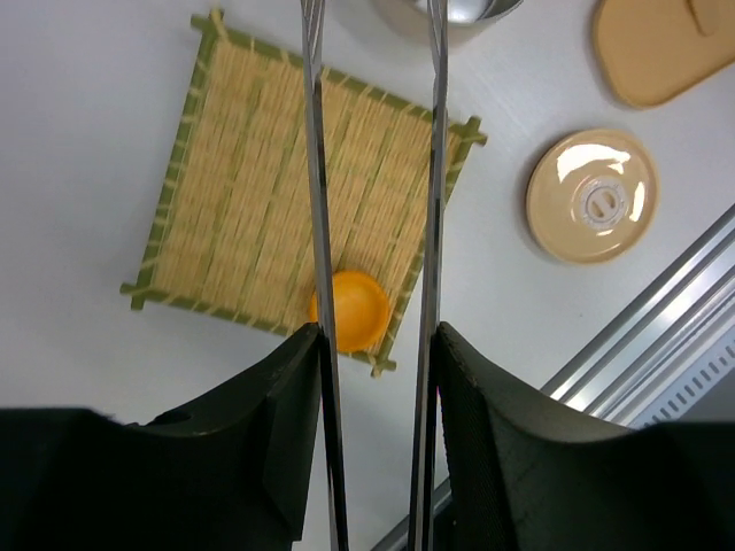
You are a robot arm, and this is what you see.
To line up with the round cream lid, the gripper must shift right.
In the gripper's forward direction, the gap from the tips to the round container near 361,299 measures 13.3 cm.
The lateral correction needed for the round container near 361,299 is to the left.
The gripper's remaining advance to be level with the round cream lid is 22.2 cm.
